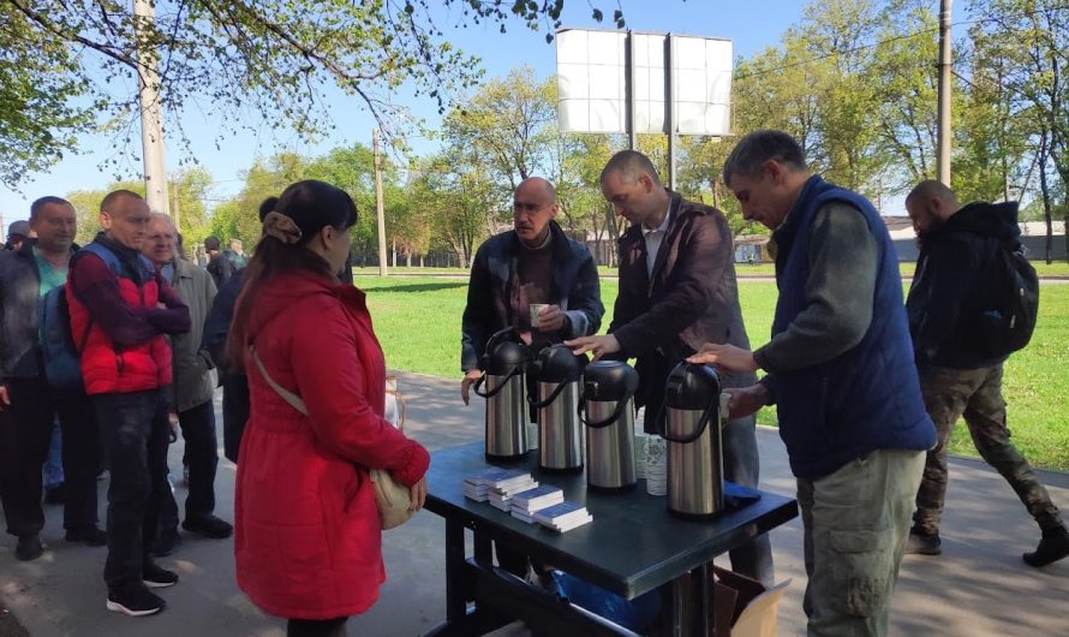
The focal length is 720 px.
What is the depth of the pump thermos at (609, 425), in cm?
213.9
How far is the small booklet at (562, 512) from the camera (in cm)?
189.3
